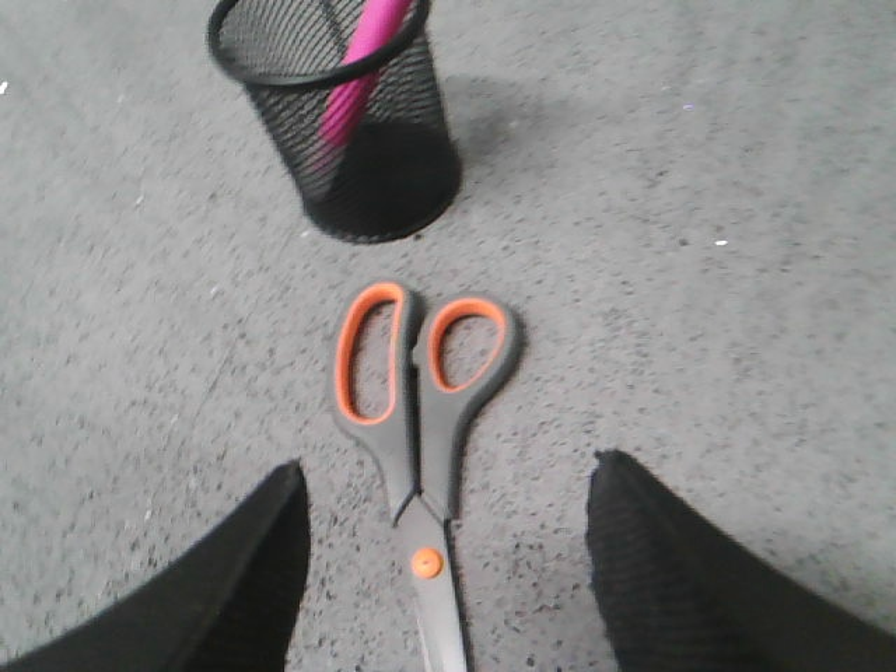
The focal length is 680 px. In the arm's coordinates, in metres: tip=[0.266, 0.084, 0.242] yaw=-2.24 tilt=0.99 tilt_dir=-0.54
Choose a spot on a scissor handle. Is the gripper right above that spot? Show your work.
Scissor handle: pixel (450, 406)
Going straight down, the gripper lands at: (537, 647)
Gap right in the image: about -0.023 m
Gap up in the image: about 0.081 m
Image right, in the arm's axes = (cos(yaw), sin(yaw)) = (cos(-2.24), sin(-2.24)) = (-0.620, -0.784)
Image up, in the arm's axes = (-sin(yaw), cos(yaw)) = (0.784, -0.620)
Move = gap right * image right + gap up * image up = -0.023 * (-0.620, -0.784) + 0.081 * (0.784, -0.620) = (0.078, -0.032) m
Target = tip + move = (0.266, 0.084) + (0.078, -0.032) = (0.344, 0.052) m
Length of the move = sqrt(0.078^2 + (-0.032)^2) = 0.084 m
Lined up (within 0.02 m)? 0.084 >= 0.02, so no
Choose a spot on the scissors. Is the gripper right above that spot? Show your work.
Scissors: pixel (415, 441)
Going straight down, the gripper lands at: (537, 647)
Gap right in the image: about -0.038 m
Gap up in the image: about 0.071 m
Image right, in the arm's axes = (cos(yaw), sin(yaw)) = (cos(-2.24), sin(-2.24)) = (-0.620, -0.784)
Image up, in the arm's axes = (-sin(yaw), cos(yaw)) = (0.784, -0.620)
Move = gap right * image right + gap up * image up = -0.038 * (-0.620, -0.784) + 0.071 * (0.784, -0.620) = (0.079, -0.014) m
Target = tip + move = (0.266, 0.084) + (0.079, -0.014) = (0.345, 0.070) m
Length of the move = sqrt(0.079^2 + (-0.014)^2) = 0.080 m
Lined up (within 0.02 m)? 0.080 >= 0.02, so no
